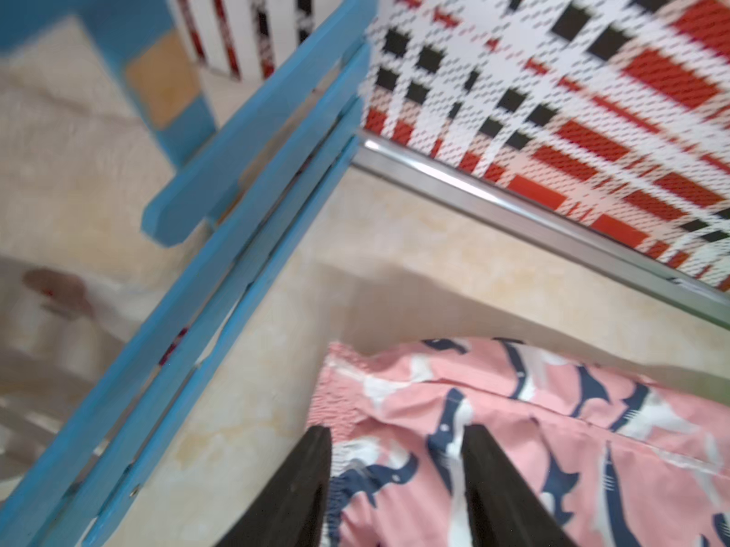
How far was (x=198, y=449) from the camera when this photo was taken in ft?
0.693

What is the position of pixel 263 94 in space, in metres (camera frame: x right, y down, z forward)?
(-0.038, -0.064, 0.120)

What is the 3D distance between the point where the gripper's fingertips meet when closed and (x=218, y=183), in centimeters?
10.5

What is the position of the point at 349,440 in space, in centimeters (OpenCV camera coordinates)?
(-0.9, 9.4, 18.7)

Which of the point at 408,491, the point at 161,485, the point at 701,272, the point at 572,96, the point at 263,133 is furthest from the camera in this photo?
the point at 701,272

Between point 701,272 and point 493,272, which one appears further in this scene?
point 701,272

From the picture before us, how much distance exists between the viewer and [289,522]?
0.065m

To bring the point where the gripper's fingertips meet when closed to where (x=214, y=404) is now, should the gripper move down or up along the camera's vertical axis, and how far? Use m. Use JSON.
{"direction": "down", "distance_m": 0.034}

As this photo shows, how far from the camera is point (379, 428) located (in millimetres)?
193

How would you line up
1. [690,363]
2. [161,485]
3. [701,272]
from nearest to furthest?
1. [161,485]
2. [690,363]
3. [701,272]

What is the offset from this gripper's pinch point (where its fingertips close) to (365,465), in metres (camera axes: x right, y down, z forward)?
(-0.008, 0.059, 0.091)

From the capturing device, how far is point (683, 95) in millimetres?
206

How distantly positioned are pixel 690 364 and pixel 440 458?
315 mm

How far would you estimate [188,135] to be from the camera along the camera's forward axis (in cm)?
10.6

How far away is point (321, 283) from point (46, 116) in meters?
0.176

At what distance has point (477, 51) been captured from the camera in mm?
234

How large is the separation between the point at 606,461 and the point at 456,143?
0.970 ft

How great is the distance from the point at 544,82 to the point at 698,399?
28.7cm

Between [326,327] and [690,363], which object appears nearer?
[326,327]

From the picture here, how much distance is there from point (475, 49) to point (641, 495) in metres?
0.357

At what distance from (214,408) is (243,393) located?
0.064 ft

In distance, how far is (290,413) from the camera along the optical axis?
0.225 m

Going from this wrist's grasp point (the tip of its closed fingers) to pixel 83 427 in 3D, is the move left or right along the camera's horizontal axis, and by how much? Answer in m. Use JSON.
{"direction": "left", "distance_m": 0.106}

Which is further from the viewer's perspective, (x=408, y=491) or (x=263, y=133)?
(x=408, y=491)

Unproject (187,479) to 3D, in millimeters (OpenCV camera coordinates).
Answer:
(-111, 122, 207)

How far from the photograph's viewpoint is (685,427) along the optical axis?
0.765 ft

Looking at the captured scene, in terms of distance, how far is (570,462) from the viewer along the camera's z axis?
0.216 m
